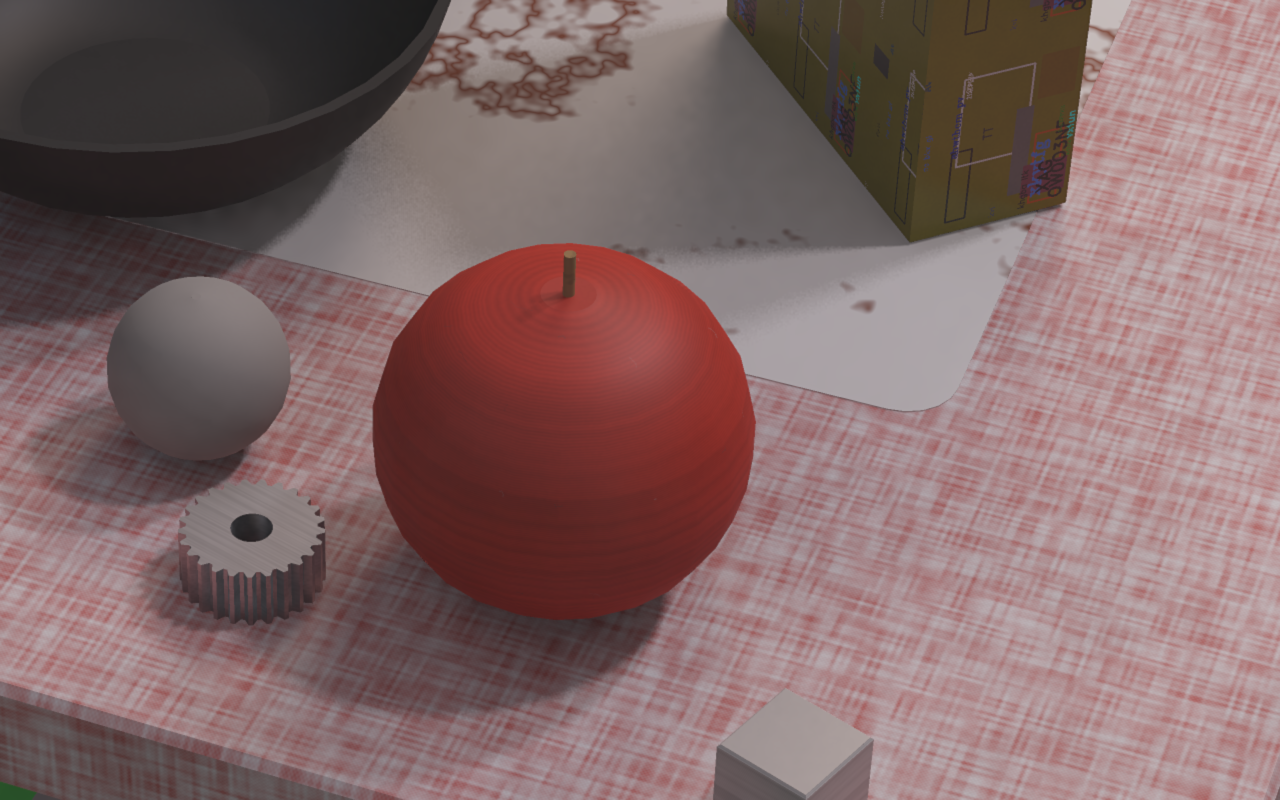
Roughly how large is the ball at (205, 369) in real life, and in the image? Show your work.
Actual span ≈ 3.9 cm
Opposite edges: (107, 369), (290, 369)
Span in pixels = 290 − 107 = 183 px
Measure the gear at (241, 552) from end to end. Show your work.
Actual span ≈ 3.0 cm
Opposite edges: (179, 552), (325, 552)
Span in pixels = 325 − 179 = 146 px
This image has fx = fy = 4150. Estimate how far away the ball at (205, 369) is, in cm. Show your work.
Depth = focal length × actual span / span in pixels = 4150 × 3.9 / 183 = 88.4 cm
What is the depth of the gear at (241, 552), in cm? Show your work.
Depth = focal length × actual span / span in pixels = 4150 × 3.0 / 146 = 85.3 cm
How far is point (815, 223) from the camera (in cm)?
98.0
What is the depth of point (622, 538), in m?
0.832
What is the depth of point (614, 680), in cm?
85.9
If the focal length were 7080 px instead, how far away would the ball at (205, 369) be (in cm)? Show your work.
Depth = focal length × actual span / span in pixels = 7080 × 3.9 / 183 = 150.9 cm
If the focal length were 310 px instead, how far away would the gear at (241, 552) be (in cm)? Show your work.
Depth = focal length × actual span / span in pixels = 310 × 3.0 / 146 = 6.4 cm
